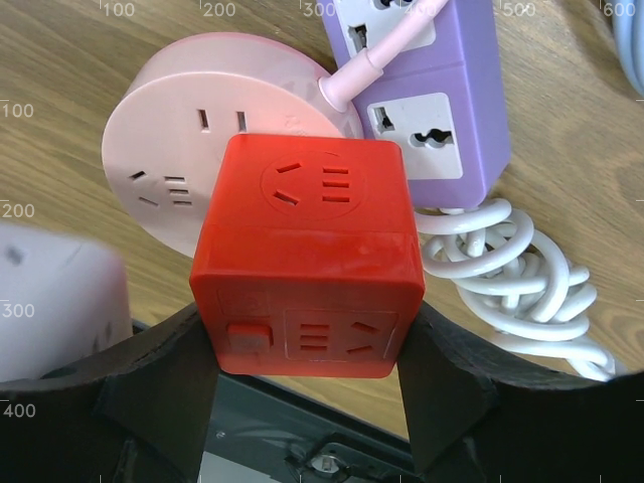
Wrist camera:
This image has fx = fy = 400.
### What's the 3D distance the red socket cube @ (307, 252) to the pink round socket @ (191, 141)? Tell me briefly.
Around 6.6 cm, point to point.

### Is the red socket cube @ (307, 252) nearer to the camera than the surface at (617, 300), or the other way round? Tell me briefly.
The red socket cube @ (307, 252) sits closer.

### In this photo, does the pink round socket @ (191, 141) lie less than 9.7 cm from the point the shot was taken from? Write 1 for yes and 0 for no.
0

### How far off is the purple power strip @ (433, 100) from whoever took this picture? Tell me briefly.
The purple power strip @ (433, 100) sits about 13.7 cm away.

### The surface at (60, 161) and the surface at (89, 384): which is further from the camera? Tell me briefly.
The more distant is the surface at (60, 161).

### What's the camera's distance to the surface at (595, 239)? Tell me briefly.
Approximately 20.9 cm.

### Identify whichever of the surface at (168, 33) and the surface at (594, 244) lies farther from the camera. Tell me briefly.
The surface at (594, 244) sits farther back.

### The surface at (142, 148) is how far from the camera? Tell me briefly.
Estimated at 14.0 cm.

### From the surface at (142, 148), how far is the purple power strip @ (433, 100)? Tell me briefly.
About 10.4 cm.

